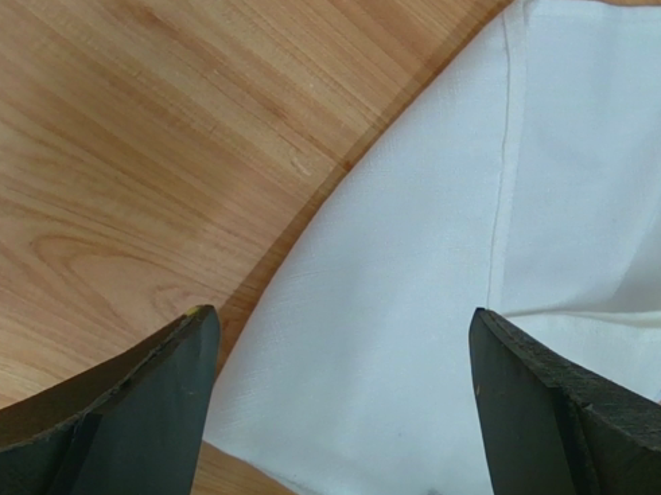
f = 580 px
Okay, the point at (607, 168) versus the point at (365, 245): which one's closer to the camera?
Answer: The point at (365, 245)
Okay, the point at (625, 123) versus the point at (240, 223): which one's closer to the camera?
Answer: The point at (240, 223)
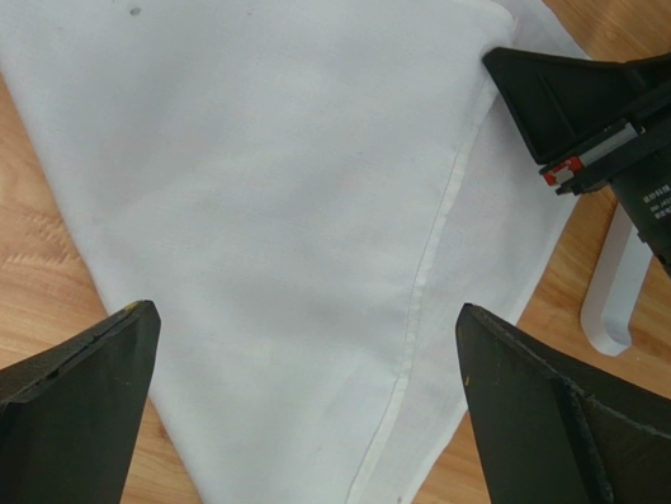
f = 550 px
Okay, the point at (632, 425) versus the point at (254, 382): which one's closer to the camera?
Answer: The point at (632, 425)
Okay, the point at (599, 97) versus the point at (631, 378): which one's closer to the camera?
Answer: The point at (599, 97)
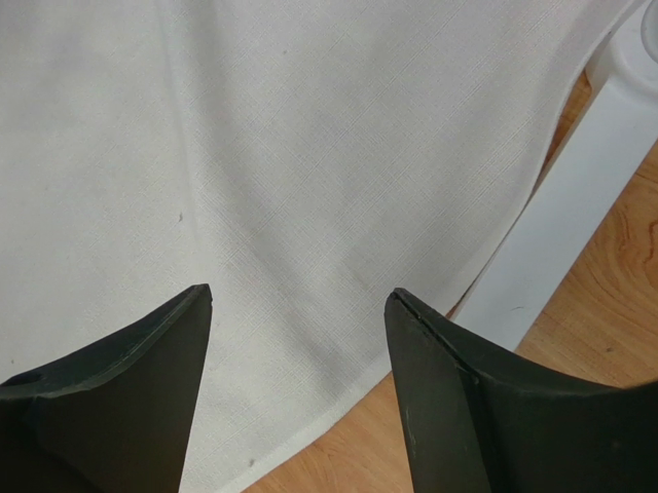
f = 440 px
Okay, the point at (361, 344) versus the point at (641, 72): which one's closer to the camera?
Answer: The point at (641, 72)
